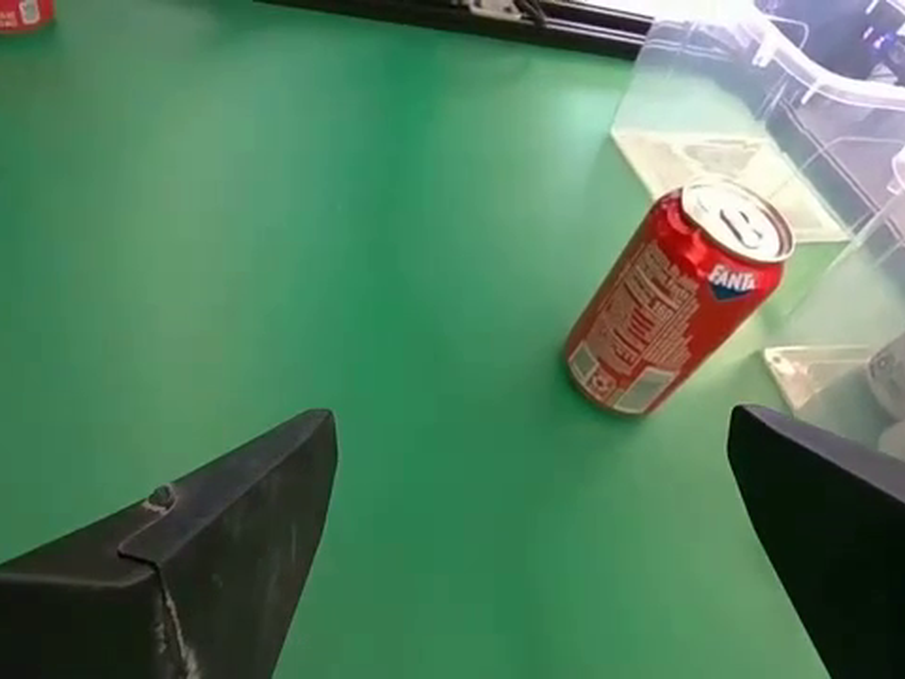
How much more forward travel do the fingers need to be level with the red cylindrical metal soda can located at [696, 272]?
15.5 centimeters

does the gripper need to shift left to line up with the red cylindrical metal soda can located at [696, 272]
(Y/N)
N

